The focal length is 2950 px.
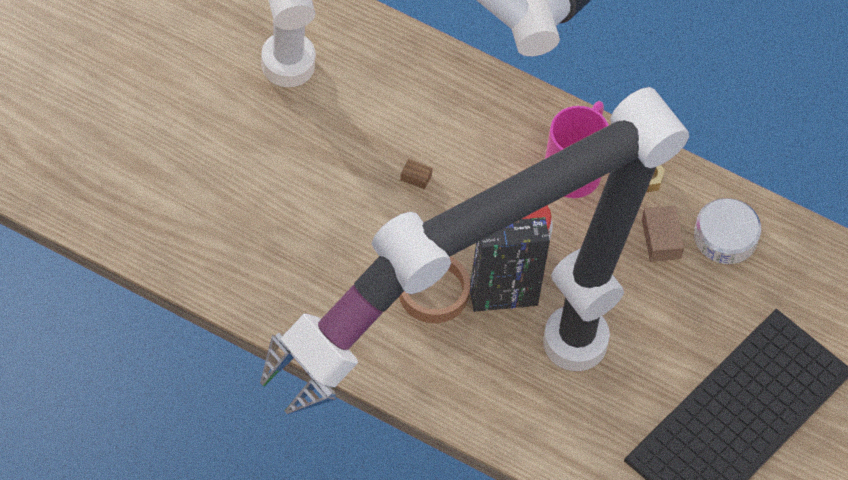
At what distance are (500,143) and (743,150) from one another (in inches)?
48.15

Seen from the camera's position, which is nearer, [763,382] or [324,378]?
[324,378]

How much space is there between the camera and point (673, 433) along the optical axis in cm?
372.7

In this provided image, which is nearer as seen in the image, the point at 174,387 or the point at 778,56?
the point at 174,387

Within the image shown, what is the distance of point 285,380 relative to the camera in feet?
15.80

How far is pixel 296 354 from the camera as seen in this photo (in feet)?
10.98

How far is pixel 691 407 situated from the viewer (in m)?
3.75

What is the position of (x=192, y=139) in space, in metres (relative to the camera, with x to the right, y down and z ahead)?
(-0.307, -0.133, 3.924)

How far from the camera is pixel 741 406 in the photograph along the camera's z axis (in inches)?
147.69

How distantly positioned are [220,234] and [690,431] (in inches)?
26.10

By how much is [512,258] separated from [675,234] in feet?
0.87

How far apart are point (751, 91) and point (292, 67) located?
1.41 m

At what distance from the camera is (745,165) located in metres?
5.07

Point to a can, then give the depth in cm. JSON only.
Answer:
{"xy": [727, 231], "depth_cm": 385.8}

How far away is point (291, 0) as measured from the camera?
3818 millimetres

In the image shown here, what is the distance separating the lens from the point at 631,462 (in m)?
3.71

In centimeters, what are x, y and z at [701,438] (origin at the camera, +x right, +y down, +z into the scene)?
(35.0, 25.0, 372.6)

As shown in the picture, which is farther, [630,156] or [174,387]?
[174,387]
